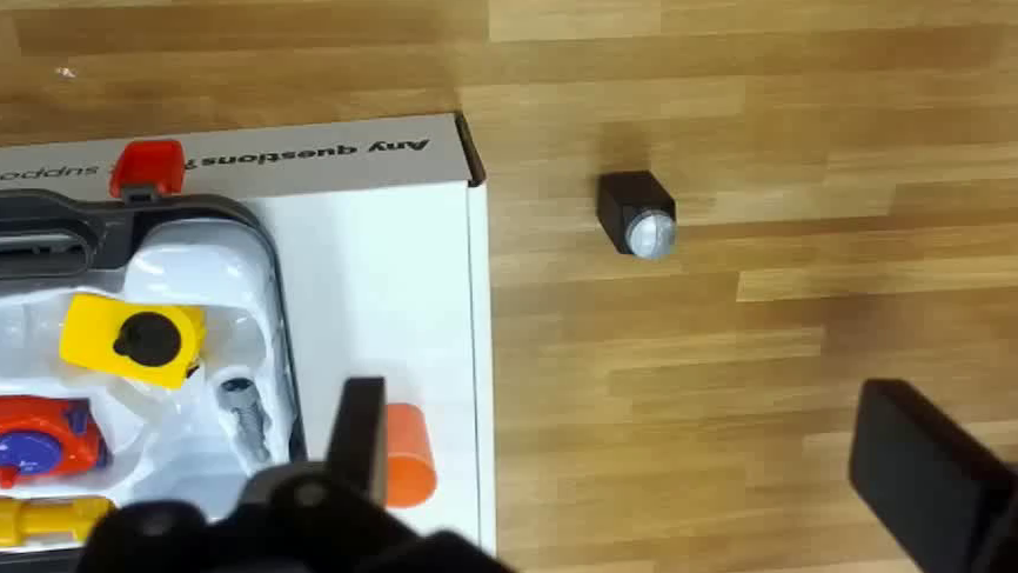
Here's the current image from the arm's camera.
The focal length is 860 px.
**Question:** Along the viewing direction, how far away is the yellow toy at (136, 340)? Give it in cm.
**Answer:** 41.8 centimeters

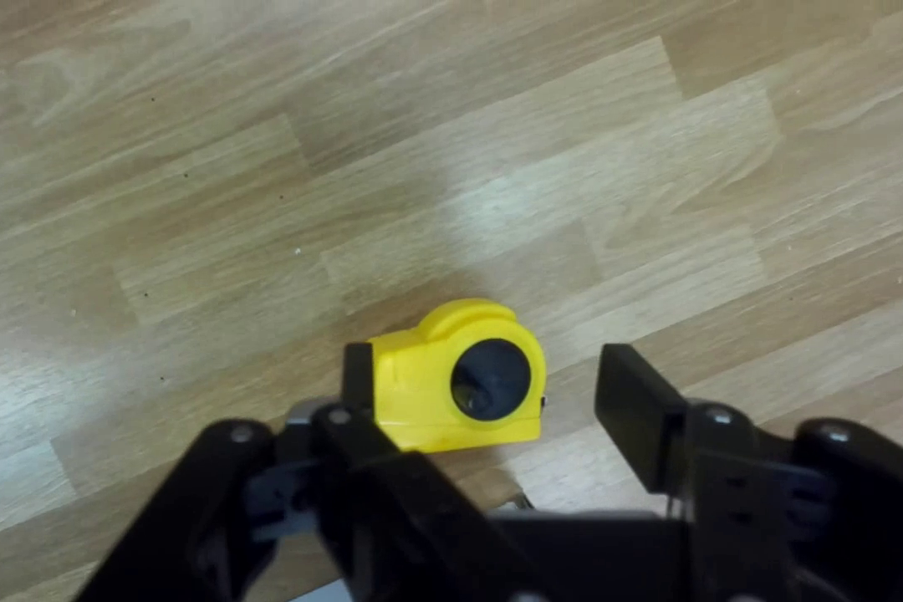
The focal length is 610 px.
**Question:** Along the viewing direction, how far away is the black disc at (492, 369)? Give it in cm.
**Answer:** 18.8 centimeters

